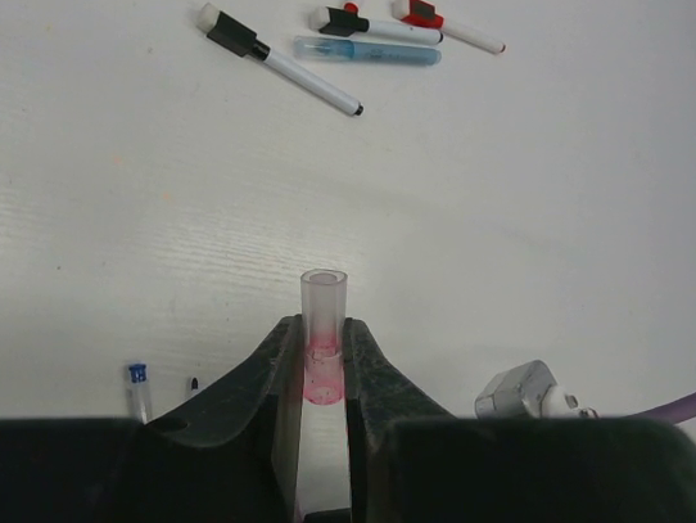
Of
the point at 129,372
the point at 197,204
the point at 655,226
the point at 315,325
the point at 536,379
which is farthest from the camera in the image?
the point at 655,226

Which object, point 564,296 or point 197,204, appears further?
point 564,296

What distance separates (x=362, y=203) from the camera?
0.332m

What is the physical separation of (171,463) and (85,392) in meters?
0.225

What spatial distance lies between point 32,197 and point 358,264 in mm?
184

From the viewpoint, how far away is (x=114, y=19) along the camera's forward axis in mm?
248

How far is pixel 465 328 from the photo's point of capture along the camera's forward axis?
1.259ft

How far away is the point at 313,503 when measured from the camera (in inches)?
11.94

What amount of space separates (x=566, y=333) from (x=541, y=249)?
0.084 meters

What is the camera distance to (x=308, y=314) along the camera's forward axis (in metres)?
0.146

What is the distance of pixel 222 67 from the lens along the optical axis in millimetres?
279

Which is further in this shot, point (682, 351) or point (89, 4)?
point (682, 351)

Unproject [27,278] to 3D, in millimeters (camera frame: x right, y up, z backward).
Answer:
(-145, -8, -223)

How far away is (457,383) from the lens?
1.238 ft

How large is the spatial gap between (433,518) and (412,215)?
0.332 meters

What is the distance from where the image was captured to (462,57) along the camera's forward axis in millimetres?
390

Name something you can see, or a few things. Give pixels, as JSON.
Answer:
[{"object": "clear pink cap", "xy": [324, 296]}]

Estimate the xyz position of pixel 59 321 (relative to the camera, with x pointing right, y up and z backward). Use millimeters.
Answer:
(-134, -28, -230)
